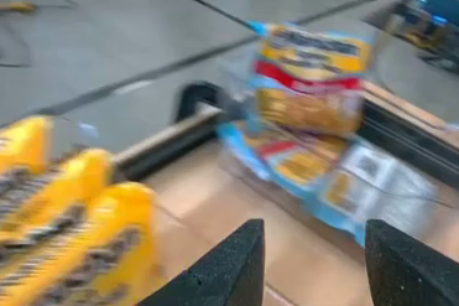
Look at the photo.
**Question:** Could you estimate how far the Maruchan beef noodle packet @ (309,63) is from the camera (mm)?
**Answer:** 405 mm

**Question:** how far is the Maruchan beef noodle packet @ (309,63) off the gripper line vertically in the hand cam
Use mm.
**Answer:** up: 14 mm

